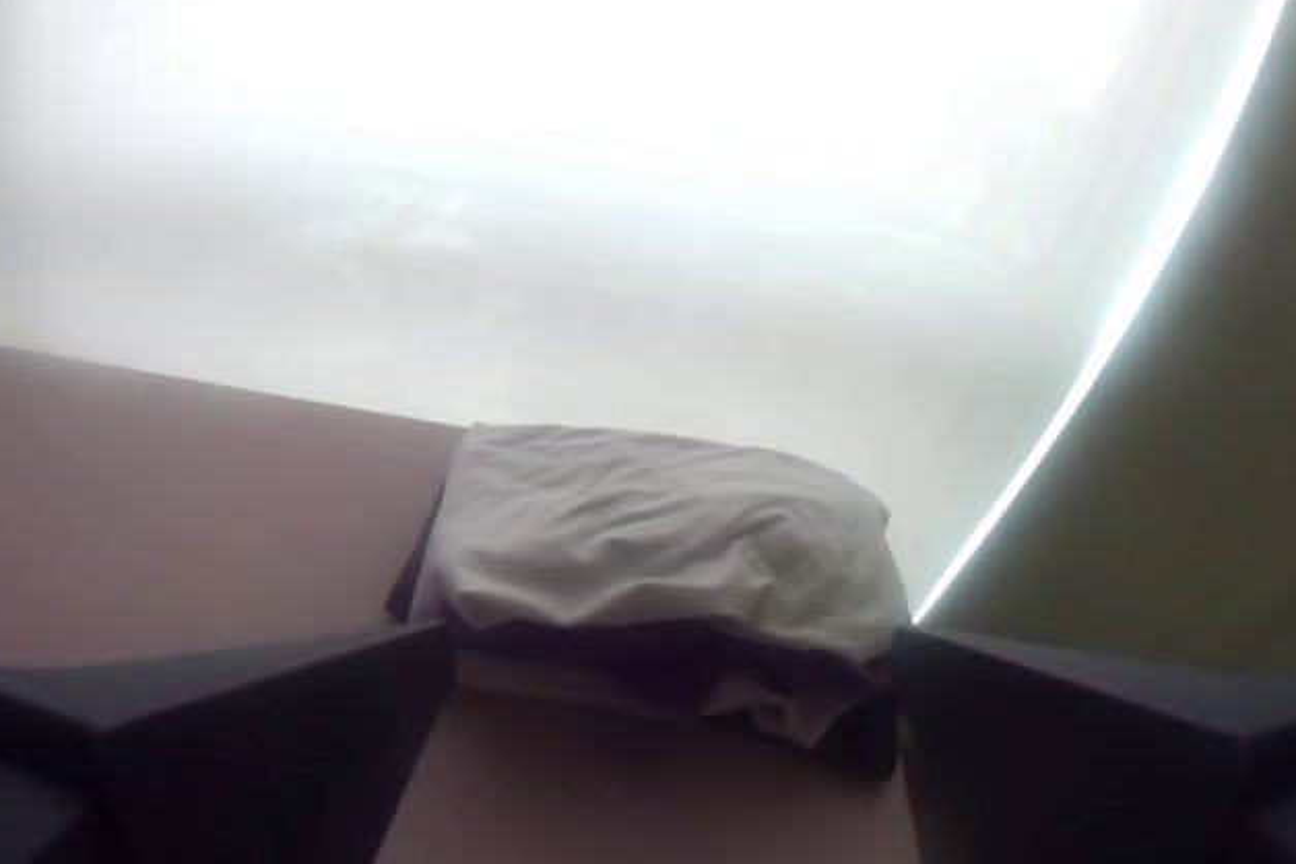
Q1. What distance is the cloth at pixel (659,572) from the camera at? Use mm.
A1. around 379 millimetres

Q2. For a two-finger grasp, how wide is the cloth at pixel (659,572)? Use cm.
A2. around 17.7 centimetres

